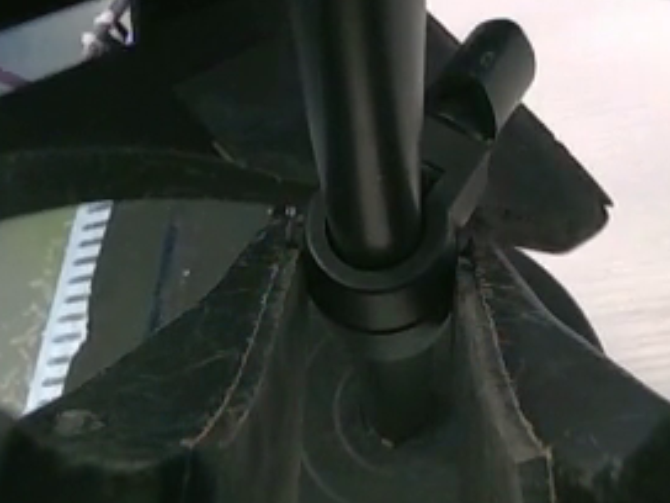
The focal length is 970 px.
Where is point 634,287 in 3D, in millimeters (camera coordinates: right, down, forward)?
(118, 14, 378)

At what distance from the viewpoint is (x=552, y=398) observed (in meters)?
0.082

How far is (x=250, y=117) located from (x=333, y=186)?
0.060 meters

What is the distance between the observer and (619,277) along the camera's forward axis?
38.3cm

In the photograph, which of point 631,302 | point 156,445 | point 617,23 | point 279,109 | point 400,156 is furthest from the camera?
point 617,23

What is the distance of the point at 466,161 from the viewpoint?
5.19 inches

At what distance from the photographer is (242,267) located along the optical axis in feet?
0.409

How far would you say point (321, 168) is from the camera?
0.111 metres

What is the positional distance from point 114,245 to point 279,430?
0.425m

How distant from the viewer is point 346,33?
0.276ft

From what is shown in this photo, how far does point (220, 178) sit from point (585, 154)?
28.2cm

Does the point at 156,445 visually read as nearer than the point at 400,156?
Yes

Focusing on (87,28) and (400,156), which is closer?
(400,156)

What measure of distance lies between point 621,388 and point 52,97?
0.117 metres

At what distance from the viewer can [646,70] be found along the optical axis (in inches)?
16.59

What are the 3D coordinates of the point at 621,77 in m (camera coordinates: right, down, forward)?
(0.131, -0.079, 0.426)

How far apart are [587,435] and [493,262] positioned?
54 mm

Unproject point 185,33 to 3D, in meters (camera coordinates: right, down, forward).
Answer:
(-0.027, -0.040, 0.176)

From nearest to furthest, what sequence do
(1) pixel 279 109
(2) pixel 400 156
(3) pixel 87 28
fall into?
(2) pixel 400 156 < (1) pixel 279 109 < (3) pixel 87 28

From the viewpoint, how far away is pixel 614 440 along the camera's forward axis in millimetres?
72

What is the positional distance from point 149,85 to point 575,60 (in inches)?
12.40

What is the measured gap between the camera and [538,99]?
1.449 ft

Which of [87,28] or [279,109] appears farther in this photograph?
[87,28]
